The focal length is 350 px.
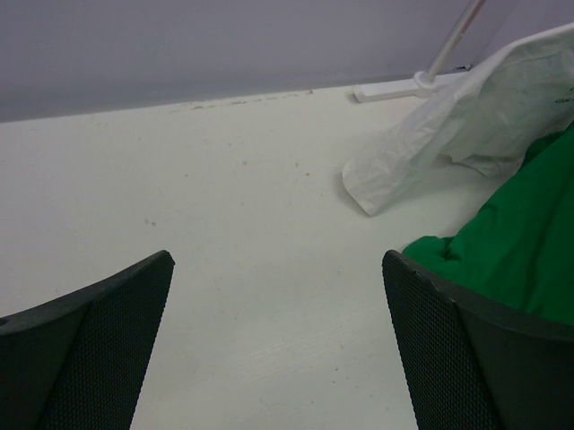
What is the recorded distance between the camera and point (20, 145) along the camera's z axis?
535mm

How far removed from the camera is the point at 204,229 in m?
0.515

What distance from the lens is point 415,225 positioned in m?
0.587

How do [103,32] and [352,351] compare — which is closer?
[352,351]

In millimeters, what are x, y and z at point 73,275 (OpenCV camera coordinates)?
(-283, 75, 448)

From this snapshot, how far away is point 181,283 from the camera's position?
18.38 inches

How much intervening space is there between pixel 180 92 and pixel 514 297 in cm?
66.4

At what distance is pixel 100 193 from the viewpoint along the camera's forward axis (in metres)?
0.516

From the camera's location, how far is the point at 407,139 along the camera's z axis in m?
0.485

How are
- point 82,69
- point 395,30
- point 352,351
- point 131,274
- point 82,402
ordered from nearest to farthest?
point 82,402 < point 131,274 < point 352,351 < point 82,69 < point 395,30

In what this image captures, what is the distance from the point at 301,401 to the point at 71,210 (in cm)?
40.7

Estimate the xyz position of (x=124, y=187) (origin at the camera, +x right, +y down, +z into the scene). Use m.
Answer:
(-0.256, -0.046, 0.528)

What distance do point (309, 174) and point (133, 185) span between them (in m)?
0.285

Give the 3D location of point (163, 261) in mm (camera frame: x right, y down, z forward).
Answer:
(-50, 17, 134)

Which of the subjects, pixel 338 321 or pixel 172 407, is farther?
pixel 338 321

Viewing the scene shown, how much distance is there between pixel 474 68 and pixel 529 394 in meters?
0.471

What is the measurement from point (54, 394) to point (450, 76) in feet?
3.110

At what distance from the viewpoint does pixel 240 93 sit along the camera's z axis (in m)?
0.688

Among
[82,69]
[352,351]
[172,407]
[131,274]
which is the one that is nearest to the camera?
[131,274]

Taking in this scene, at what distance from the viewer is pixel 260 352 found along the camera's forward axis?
43.9 centimetres

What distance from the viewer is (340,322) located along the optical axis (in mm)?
477

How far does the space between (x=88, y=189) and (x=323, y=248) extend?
1.188 feet

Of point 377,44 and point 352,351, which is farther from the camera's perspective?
point 377,44
